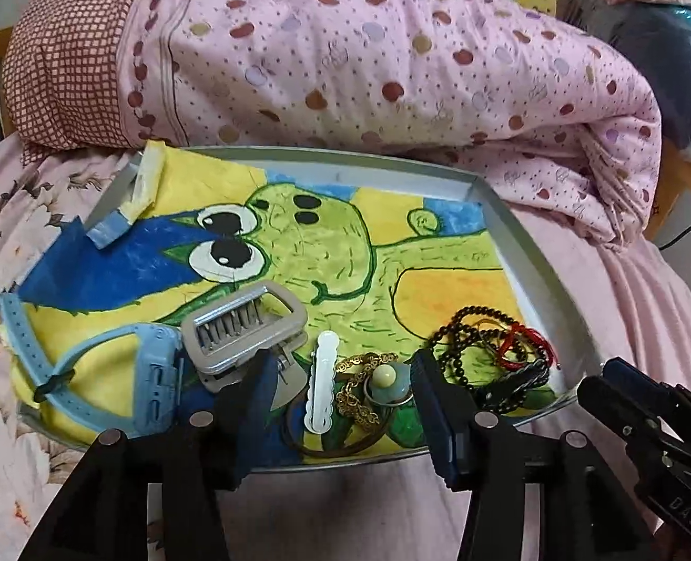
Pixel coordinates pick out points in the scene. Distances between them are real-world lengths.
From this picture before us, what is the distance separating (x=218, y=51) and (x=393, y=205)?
20.6cm

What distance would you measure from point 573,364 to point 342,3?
0.344 metres

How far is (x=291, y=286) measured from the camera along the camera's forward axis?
208mm

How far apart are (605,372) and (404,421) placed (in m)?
0.134

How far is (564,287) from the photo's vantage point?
0.215 m

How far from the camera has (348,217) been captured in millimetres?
267

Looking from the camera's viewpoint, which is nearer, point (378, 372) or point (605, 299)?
point (378, 372)

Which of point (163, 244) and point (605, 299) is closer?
point (163, 244)

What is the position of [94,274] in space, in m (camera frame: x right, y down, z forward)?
(-0.164, -0.003, 0.165)

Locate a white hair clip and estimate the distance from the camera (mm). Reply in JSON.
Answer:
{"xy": [324, 383], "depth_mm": 158}

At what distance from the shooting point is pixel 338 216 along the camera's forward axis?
26.7cm

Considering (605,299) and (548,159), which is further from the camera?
(548,159)

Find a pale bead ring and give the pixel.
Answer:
(371, 388)

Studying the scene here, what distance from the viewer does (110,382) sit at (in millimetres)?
130

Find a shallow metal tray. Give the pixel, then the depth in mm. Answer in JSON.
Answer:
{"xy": [513, 241], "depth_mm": 269}

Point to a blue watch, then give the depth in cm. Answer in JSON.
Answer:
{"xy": [150, 378], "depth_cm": 10.5}

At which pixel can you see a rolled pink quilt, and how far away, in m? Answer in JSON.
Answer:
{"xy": [392, 57], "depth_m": 0.218}

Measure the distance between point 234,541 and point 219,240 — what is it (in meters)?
0.195

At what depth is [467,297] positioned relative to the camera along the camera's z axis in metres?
0.232

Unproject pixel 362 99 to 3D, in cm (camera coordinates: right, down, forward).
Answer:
(1.4, -15.2, 24.1)

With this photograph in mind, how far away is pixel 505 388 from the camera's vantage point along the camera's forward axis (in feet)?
0.544

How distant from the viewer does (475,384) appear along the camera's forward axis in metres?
0.178
